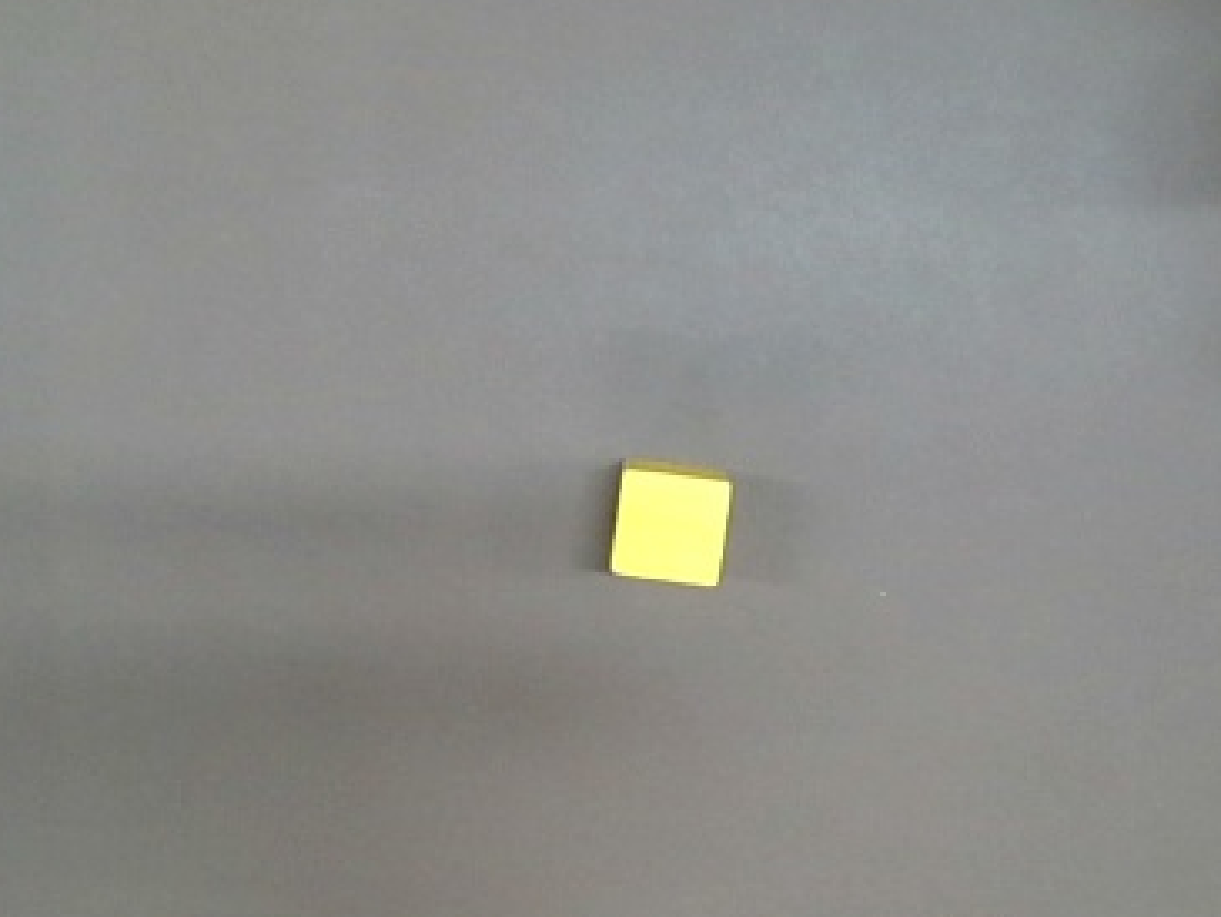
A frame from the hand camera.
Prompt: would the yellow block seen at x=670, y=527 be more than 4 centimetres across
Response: yes

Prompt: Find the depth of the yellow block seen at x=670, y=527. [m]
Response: 0.590

